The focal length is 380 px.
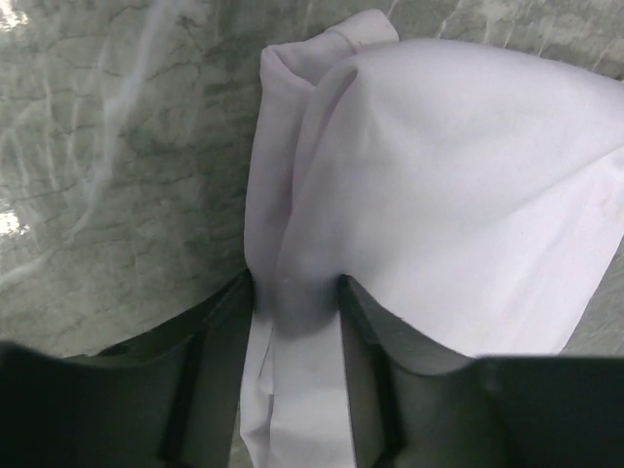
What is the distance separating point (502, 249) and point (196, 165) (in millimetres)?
138

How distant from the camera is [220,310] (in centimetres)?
10.3

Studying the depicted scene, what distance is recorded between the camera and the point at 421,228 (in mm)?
145

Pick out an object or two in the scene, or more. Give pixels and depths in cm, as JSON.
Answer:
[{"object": "white t-shirt", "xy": [458, 185], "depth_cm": 14.0}]

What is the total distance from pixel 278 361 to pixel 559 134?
0.14m

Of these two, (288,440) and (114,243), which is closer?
(114,243)

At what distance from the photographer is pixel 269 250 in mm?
136

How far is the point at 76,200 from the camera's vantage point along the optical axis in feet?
0.37

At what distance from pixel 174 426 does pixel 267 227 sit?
77mm

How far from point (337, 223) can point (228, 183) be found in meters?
0.04

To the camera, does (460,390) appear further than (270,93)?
No

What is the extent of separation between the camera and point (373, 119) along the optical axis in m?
0.12

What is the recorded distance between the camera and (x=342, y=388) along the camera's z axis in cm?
17.0

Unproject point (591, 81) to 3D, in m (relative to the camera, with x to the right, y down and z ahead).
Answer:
(0.106, -0.059, 0.142)

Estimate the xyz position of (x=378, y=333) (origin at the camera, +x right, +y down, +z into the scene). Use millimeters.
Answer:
(15, 22, 87)

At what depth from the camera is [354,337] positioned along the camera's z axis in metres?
0.09

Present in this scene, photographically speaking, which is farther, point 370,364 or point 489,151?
point 489,151

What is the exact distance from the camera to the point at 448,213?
14.6 centimetres
